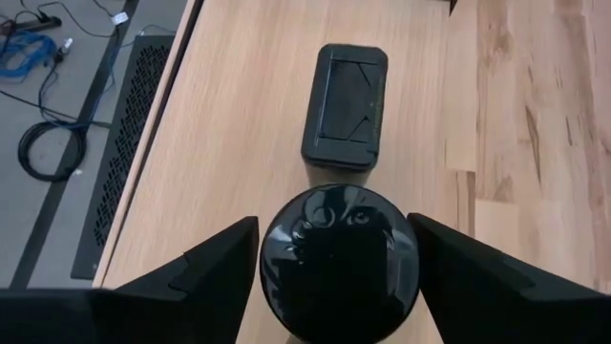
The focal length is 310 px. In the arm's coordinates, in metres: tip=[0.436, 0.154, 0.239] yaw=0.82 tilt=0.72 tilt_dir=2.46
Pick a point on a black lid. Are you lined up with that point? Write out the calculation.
Black lid: pixel (338, 268)
Spot straight below the gripper: (336, 228)
Offset right in the image ≈ -0.001 m
Offset up in the image ≈ -0.016 m
Image right, in the arm's axes = (cos(yaw), sin(yaw)) = (cos(0.82), sin(0.82)) = (0.682, 0.731)
Image up, in the arm's axes = (-sin(yaw), cos(yaw)) = (-0.731, 0.682)
Move = offset right · image right + offset up · image up = -0.001 · (0.682, 0.731) + (-0.016) · (-0.731, 0.682) = (0.011, -0.012) m
Goal = tip + move = (0.436, 0.154) + (0.011, -0.012) = (0.447, 0.142) m
Distance to move = √(0.011² + (-0.012)²) = 0.016 m
Lined up (within 0.02 m)? 0.016 < 0.02, so yes
